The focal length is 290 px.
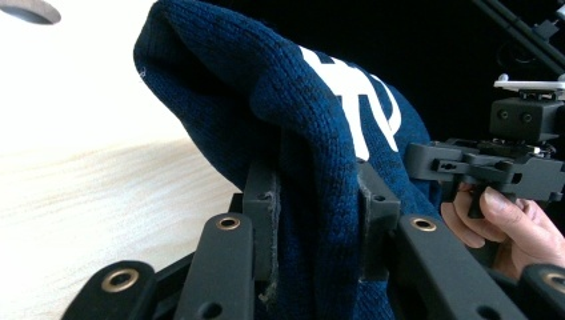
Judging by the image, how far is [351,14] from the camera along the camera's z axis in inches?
45.83

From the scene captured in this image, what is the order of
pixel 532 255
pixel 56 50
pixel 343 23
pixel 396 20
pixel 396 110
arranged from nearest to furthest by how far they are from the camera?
pixel 396 110, pixel 532 255, pixel 56 50, pixel 396 20, pixel 343 23

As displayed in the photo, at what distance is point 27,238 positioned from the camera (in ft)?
0.53

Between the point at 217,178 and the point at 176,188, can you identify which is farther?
the point at 217,178

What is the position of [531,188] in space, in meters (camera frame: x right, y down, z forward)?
(0.175, 0.020, 0.202)

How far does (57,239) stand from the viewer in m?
0.17

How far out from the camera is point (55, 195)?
18.3 cm

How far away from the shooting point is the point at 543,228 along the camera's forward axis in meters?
0.22

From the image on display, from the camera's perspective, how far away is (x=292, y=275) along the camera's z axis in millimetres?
89

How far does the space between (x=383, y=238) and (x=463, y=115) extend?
1.12m

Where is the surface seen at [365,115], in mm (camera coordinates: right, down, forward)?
(40, -22, 140)

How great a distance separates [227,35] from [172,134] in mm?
211

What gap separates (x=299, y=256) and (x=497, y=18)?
3.693 feet

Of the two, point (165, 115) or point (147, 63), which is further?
point (165, 115)

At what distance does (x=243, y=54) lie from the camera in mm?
84

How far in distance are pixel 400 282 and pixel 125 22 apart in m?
0.40

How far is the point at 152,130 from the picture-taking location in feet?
0.86
